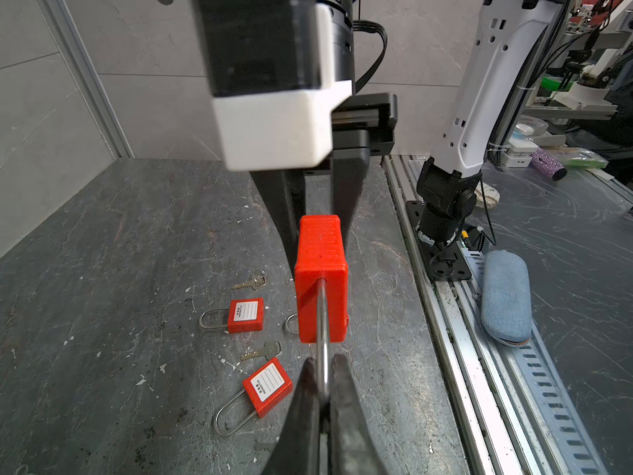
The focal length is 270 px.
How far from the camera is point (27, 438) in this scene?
30.1 cm

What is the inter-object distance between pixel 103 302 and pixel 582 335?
69.7 centimetres

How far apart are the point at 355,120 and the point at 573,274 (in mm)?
529

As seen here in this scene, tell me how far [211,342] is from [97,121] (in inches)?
25.60

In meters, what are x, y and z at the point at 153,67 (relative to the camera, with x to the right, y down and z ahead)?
(-0.386, -0.378, 0.628)

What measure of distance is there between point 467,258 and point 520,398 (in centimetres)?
21.4

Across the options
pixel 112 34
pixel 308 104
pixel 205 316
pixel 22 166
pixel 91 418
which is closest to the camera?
pixel 308 104

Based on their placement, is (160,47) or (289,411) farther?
(160,47)

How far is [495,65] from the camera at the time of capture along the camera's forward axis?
0.295 metres

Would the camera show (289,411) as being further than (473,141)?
No

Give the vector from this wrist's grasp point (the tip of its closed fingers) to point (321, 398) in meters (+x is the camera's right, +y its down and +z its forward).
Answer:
(-0.001, -0.006, -0.022)

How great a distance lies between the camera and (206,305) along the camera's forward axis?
41.0 cm

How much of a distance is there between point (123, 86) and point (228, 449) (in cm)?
76.4

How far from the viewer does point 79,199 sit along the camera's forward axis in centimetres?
59.1

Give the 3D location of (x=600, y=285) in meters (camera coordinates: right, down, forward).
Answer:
(0.471, 0.075, 0.427)

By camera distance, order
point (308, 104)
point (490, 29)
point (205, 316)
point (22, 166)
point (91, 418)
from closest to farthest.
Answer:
point (308, 104)
point (490, 29)
point (91, 418)
point (205, 316)
point (22, 166)

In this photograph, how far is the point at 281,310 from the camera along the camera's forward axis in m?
0.404

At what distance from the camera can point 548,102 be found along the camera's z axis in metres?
1.016

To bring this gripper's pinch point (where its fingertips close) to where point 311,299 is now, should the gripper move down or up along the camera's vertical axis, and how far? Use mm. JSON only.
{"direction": "up", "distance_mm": 24}

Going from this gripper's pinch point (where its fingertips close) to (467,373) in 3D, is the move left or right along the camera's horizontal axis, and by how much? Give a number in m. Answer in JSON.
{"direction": "right", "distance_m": 0.190}

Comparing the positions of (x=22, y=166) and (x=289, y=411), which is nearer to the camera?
(x=289, y=411)

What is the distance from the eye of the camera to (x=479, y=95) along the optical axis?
0.319 meters

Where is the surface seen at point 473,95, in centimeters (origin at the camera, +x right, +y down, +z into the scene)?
(19.9, -16.8, 32.3)

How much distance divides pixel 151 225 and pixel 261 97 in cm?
55.7

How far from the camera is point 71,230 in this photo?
0.522 metres

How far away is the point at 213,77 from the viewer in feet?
0.228

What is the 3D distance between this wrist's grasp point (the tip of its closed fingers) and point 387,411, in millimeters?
270
